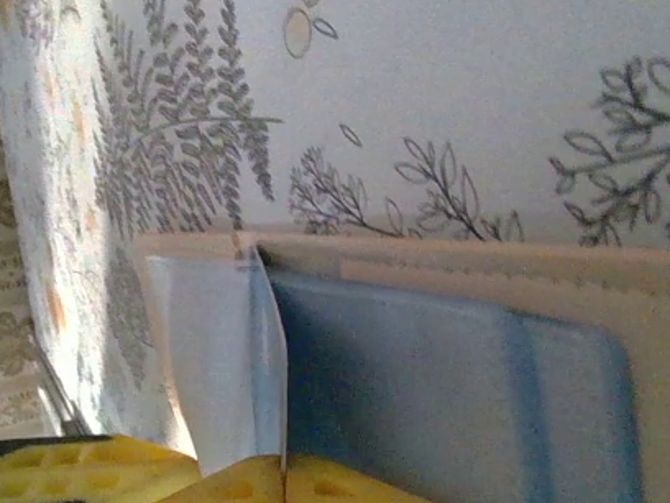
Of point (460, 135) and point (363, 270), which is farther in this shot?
point (363, 270)

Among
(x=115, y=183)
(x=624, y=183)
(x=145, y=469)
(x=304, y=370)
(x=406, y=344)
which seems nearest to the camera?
(x=624, y=183)

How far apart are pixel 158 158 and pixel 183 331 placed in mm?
49

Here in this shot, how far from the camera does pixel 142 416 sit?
25.6 centimetres

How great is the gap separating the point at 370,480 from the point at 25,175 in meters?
0.424

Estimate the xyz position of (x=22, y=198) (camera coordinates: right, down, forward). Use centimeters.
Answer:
(-23.8, -4.1, 46.6)

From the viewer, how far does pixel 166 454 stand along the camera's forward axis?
18.9 cm

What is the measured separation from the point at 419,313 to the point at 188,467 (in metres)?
0.117

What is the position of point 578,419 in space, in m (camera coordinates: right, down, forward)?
(0.026, 0.018, 0.070)

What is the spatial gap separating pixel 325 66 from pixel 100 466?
13.6cm

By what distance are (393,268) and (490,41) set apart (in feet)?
0.114

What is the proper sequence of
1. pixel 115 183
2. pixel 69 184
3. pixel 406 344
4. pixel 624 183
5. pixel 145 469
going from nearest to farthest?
pixel 624 183, pixel 406 344, pixel 145 469, pixel 115 183, pixel 69 184

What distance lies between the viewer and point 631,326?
0.065 metres

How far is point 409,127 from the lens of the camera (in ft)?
0.286

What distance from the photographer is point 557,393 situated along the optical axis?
7.2 cm

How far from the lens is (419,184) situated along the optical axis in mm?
88

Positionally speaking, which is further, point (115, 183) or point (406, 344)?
point (115, 183)

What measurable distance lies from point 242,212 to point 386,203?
51 millimetres

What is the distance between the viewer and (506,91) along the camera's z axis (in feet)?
0.238

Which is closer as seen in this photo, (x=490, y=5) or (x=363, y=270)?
(x=490, y=5)

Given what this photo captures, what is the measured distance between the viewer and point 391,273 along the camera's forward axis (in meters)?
0.095

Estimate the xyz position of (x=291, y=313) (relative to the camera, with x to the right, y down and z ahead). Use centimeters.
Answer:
(-0.8, 1.1, 11.6)

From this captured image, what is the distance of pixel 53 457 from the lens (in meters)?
0.187
